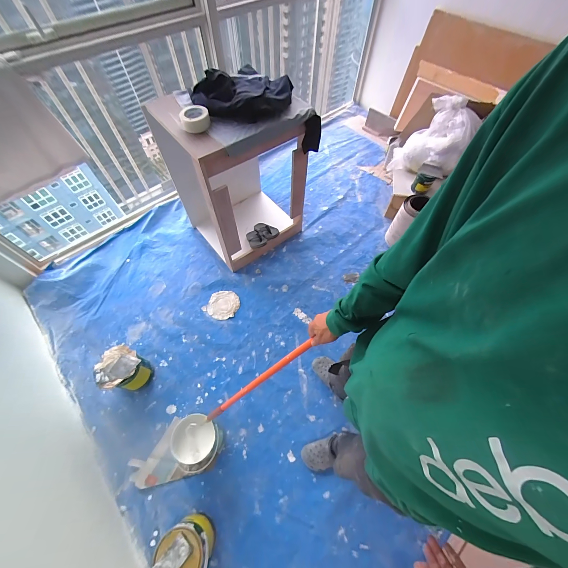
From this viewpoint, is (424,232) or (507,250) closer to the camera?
(507,250)

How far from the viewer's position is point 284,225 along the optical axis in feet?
5.945

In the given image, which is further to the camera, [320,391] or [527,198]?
[320,391]

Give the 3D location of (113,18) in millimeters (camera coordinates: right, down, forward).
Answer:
(-782, -1218, 1191)

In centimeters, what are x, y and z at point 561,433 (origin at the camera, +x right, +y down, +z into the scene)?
(18.9, 10.2, 17.7)

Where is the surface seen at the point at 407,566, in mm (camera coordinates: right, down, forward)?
(461, 1052, 966)

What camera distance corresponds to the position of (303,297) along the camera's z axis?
152.8 centimetres

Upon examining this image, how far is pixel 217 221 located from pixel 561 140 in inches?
47.49

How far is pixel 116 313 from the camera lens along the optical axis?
1501 mm

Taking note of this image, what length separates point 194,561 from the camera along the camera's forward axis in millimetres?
840

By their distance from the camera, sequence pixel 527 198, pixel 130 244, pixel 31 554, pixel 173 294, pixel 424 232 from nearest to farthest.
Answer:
1. pixel 527 198
2. pixel 424 232
3. pixel 31 554
4. pixel 173 294
5. pixel 130 244

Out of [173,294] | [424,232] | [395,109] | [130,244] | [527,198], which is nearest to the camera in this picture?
[527,198]

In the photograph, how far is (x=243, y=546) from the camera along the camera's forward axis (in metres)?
1.002

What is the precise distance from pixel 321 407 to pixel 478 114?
1.735m

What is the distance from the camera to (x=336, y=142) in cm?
226.7

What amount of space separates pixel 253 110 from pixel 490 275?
3.612 feet

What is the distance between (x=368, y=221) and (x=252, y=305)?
1.016 metres

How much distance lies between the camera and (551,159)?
18.3cm

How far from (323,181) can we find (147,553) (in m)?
2.256

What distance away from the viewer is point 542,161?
0.616ft

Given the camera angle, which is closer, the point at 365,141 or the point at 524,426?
the point at 524,426

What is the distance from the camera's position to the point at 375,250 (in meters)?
1.726

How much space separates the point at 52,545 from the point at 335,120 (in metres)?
3.233
